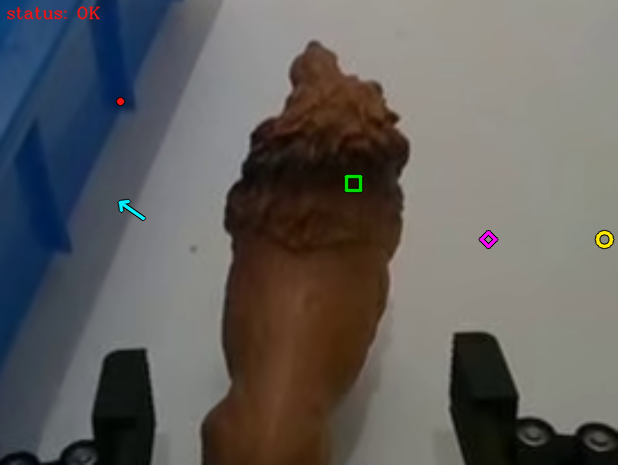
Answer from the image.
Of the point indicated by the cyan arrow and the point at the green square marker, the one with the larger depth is the point indicated by the cyan arrow.
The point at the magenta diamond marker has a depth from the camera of 9 inches.
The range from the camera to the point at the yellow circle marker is 10 inches.
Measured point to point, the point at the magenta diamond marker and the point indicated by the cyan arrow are 4 inches apart.
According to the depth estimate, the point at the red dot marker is 10 inches from the camera.
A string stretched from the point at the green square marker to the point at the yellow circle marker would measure 4 inches.
